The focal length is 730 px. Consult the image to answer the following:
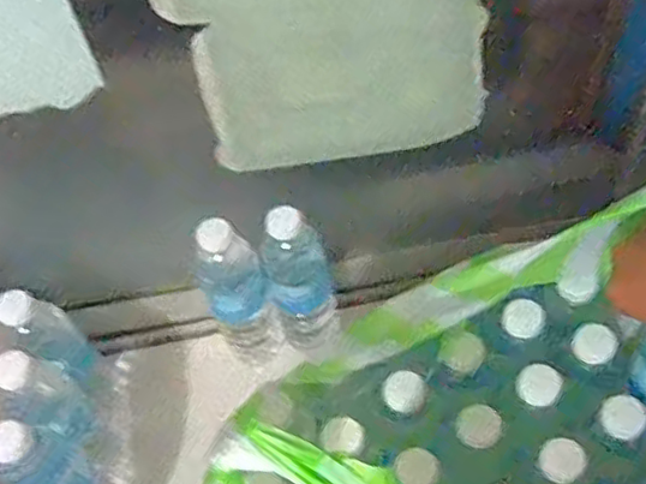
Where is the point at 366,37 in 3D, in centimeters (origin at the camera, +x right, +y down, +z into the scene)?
(3.6, -15.9, 59.1)

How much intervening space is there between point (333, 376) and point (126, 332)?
1.106 feet

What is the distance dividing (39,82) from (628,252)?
0.431 metres

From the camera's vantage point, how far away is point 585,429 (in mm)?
523

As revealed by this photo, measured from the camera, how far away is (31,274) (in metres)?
0.731

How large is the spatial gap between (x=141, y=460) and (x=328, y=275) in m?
0.274

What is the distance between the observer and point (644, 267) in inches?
16.51

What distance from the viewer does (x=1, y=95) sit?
570 millimetres

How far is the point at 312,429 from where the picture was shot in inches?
20.82

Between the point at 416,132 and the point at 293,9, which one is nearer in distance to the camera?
the point at 293,9

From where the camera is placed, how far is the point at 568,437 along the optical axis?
526 millimetres

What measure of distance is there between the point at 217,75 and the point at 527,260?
11.03 inches

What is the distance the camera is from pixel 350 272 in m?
0.797

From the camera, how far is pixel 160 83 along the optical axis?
2.466 feet

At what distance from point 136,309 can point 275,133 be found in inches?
11.05

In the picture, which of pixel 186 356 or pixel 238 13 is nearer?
pixel 238 13

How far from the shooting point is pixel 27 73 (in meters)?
0.560

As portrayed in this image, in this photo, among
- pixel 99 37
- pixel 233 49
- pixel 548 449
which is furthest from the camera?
pixel 99 37

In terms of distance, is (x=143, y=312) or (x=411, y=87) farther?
(x=143, y=312)

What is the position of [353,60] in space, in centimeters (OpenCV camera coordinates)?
(2.6, -14.4, 60.4)

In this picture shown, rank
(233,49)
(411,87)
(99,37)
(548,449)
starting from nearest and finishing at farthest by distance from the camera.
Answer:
(548,449)
(233,49)
(411,87)
(99,37)

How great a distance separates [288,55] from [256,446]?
351mm

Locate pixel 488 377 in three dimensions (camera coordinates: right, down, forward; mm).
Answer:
(128, 105, 551)
